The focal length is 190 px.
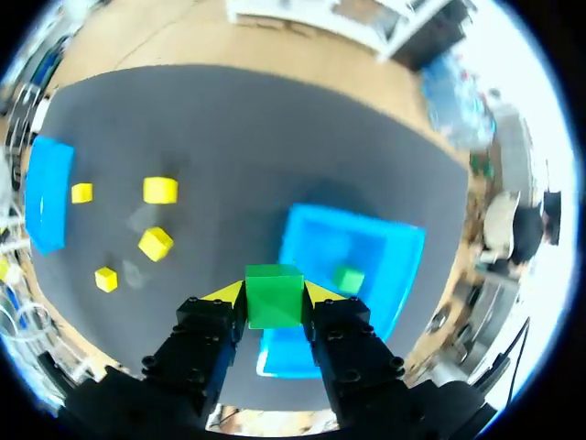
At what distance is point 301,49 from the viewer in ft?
0.743

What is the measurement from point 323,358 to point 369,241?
213mm

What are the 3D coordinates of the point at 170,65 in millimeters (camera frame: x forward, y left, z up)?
(208, 181, 244)

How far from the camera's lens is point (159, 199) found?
0.660ft

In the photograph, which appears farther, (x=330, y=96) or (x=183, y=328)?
(x=330, y=96)

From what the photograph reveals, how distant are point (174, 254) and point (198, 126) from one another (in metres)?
0.178

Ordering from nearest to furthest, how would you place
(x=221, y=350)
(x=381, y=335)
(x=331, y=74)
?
(x=221, y=350), (x=381, y=335), (x=331, y=74)

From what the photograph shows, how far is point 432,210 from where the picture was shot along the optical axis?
0.857 ft

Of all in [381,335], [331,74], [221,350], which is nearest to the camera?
[221,350]

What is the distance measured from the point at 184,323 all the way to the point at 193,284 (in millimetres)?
192

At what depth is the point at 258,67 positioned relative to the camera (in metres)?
0.224

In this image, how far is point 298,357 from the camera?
225 millimetres

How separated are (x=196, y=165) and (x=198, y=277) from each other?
0.498 feet

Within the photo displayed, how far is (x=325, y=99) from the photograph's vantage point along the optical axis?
9.22 inches

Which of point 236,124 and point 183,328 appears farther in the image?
point 236,124

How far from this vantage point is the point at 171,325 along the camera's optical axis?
24.7 centimetres

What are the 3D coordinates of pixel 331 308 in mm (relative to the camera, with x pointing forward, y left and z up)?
(90, -27, -49)

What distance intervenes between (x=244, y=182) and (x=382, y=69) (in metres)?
0.318

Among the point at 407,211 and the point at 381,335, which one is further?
the point at 407,211

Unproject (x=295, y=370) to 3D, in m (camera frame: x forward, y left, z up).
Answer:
(0.195, -0.019, -0.209)

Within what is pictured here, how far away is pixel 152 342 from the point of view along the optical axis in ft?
0.816

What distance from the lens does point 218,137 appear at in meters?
0.229

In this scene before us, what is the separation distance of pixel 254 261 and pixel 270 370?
154 mm
